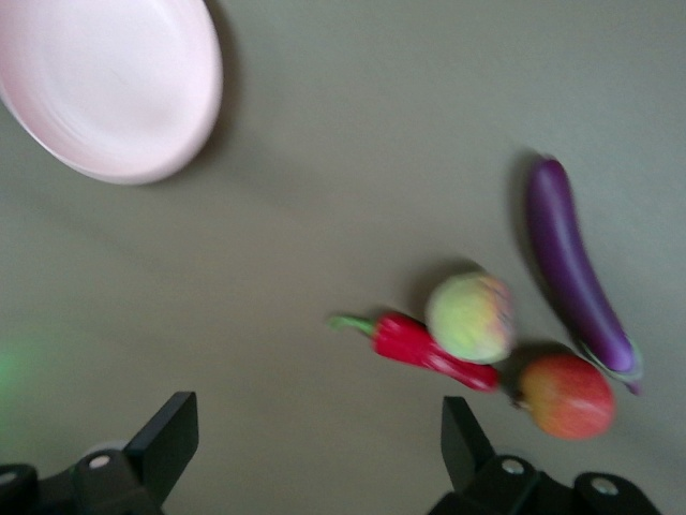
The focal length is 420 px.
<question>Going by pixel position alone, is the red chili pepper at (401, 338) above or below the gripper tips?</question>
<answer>above</answer>
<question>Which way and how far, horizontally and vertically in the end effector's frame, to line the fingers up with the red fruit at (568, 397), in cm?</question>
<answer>right: 20.7 centimetres, down: 7.5 centimetres</answer>
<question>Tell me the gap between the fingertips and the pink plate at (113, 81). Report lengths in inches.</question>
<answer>13.8 inches</answer>
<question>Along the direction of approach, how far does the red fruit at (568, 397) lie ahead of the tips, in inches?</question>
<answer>7.7 inches</answer>
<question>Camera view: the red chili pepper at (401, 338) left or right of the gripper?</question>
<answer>right</answer>
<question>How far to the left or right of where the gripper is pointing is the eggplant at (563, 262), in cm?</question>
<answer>right: 19.4 centimetres</answer>
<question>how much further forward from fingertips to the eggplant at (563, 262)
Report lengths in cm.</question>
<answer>19.2 centimetres</answer>
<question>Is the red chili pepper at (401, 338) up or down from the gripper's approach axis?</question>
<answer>down</answer>
